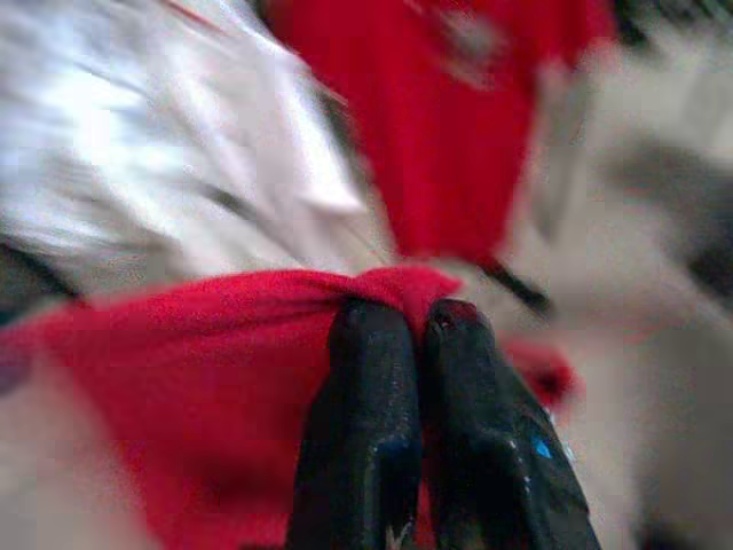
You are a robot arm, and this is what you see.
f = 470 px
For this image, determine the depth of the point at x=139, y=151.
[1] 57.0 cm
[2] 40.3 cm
[2] 40.3 cm
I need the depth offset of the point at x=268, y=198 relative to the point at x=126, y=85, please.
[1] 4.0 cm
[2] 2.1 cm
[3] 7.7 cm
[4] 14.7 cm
[4] 14.7 cm
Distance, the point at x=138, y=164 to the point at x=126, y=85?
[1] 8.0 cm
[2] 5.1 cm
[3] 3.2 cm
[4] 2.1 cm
[1] 8.0 cm
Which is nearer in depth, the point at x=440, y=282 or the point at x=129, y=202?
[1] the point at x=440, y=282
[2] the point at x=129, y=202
[1] the point at x=440, y=282
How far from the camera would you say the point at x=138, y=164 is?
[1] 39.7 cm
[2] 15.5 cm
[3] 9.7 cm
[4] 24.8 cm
[1] 39.7 cm
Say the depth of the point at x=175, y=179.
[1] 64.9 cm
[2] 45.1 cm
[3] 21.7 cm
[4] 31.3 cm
[2] 45.1 cm
